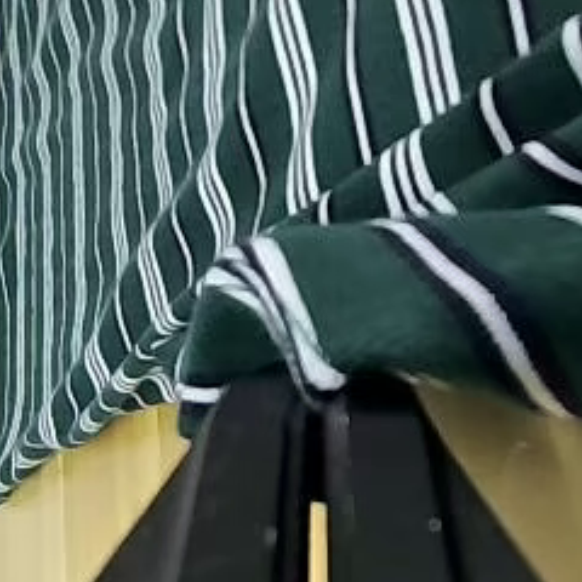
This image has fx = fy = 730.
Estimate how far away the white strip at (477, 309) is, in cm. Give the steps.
Real size ≈ 3.0 cm
Edges: (402, 223), (568, 413)
Size in the image = sqrt((568 - 402)^2 + (413 - 223)^2) = 252 px
Depth = focal length * real size / size in the image = 730 * 3.0 / 252 = 8.7 cm
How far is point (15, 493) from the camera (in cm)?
29.7
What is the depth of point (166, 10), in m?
0.236
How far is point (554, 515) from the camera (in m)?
0.111
